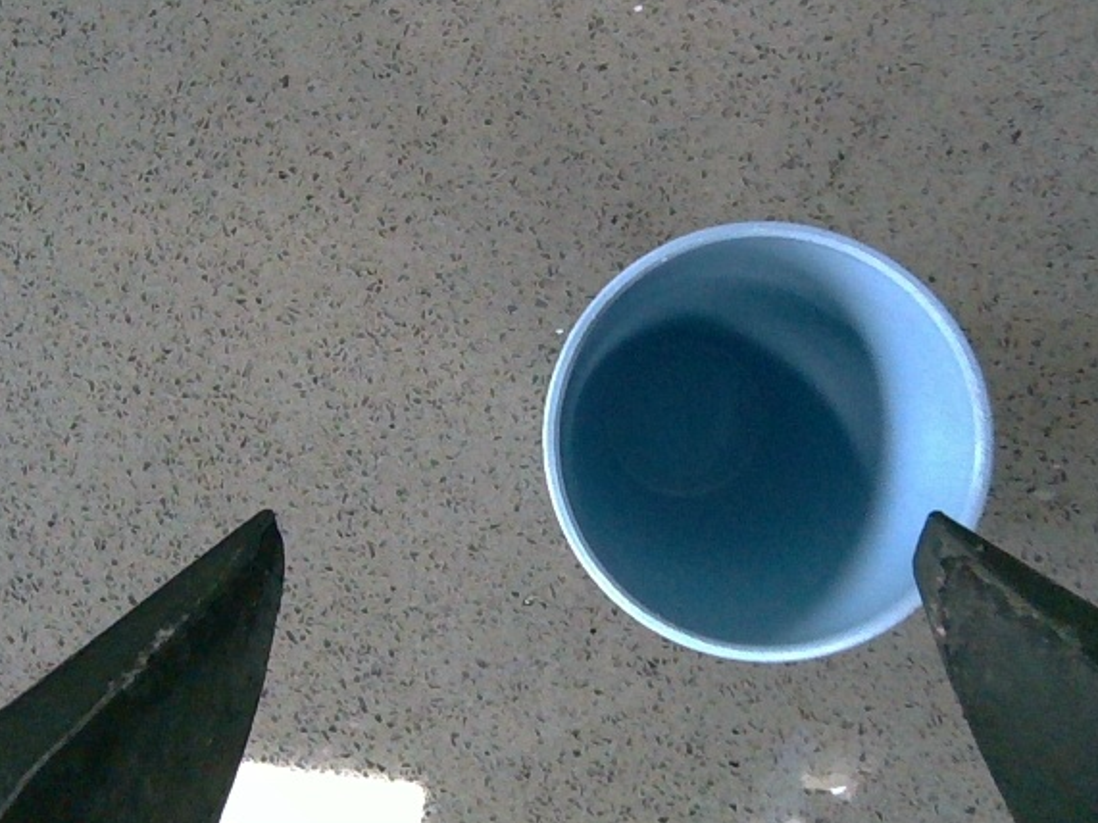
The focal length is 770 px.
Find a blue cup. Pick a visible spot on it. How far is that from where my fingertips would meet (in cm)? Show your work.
Where the fingertips would meet: at (588, 540), depth: about 10.2 cm
Blue cup: at (766, 400), depth: about 23.5 cm
Ahead = object depth - fingertip depth = 23.5 - 10.2 = 13.3 cm
Right of the fingertips: about 6.6 cm
Down from the fingertips: about -1.5 cm
Distance = sqrt(ahead^2 + right^2 + down^2) = sqrt(13.3^2 + 6.6^2 + (-1.5)^2) = 14.9 cm
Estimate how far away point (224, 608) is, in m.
0.081
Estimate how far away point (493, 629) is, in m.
0.239
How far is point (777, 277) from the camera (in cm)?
16.0
